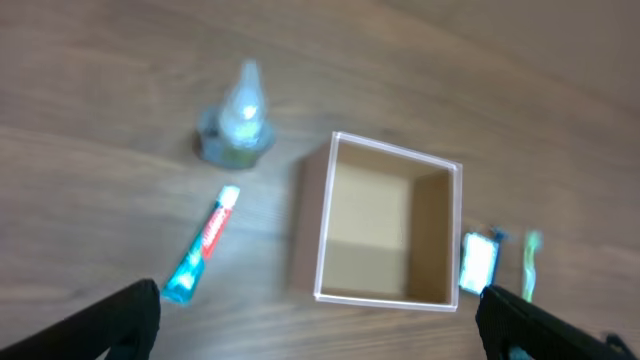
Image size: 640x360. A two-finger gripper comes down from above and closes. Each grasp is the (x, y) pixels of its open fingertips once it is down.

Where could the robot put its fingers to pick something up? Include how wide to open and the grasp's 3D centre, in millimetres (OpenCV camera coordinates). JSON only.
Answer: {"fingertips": [[364, 321], [369, 279]], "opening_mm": 49, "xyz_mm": [56, 144, 394]}

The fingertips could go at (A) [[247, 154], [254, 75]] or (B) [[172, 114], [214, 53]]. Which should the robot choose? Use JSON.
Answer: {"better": "A", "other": "misses"}

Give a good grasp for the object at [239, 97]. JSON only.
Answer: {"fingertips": [[200, 108], [278, 111]]}

